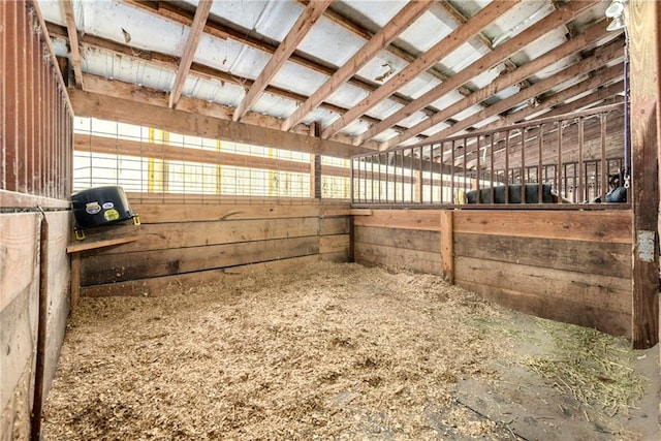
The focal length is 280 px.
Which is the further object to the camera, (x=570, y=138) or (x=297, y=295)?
(x=570, y=138)

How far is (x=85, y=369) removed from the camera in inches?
50.4

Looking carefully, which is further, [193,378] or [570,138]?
[570,138]

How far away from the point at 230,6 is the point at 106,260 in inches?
81.8

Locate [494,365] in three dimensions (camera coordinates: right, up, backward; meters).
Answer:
(0.84, -0.74, -1.42)

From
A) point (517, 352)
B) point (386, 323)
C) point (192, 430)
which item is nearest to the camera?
point (192, 430)

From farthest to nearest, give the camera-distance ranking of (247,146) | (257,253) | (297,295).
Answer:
(247,146) → (257,253) → (297,295)

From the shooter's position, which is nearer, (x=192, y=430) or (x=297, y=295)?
(x=192, y=430)

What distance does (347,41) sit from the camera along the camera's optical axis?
2438 mm

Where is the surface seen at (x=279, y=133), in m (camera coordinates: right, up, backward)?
(-0.60, 1.02, -3.27)

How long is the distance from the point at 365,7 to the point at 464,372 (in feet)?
8.30

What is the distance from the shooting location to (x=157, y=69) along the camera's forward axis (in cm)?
237

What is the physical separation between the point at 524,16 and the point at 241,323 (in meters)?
3.50

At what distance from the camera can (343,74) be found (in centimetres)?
263

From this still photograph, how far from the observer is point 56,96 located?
141 centimetres

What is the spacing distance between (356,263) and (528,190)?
79.6 inches

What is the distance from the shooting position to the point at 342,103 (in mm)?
3391

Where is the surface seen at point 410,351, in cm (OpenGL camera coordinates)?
(43, -70, -149)

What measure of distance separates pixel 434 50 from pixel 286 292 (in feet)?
8.48

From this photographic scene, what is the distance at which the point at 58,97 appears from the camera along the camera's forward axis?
1.47m

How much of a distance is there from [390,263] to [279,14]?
2583 millimetres

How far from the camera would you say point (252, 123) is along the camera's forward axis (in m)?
3.23

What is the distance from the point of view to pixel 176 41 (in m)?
2.12
